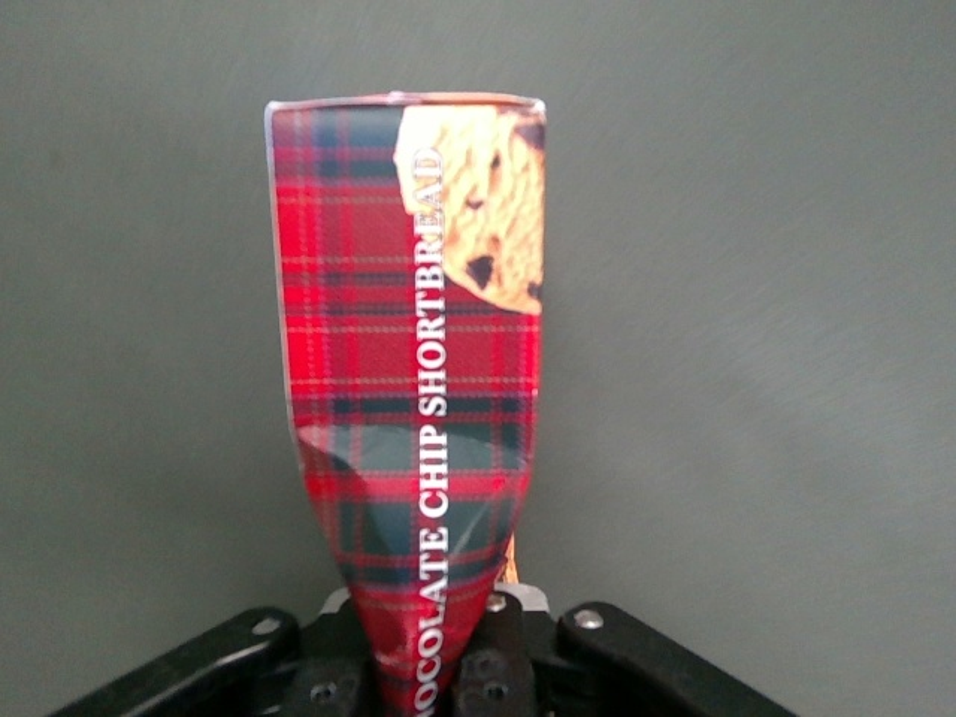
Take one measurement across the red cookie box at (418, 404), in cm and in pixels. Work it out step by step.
True size ≈ 3.9 cm
Edges: (289, 404), (537, 404)
Size in pixels = 537 − 289 = 248 px
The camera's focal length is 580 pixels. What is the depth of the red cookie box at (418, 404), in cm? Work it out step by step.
Depth = focal length × true size ÷ size in pixels = 580 × 3.9 ÷ 248 = 9.1 cm
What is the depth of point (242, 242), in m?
0.16
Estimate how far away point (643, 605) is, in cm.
18.3
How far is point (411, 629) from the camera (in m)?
0.09
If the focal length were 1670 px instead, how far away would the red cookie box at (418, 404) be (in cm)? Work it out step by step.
Depth = focal length × true size ÷ size in pixels = 1670 × 3.9 ÷ 248 = 26.3 cm
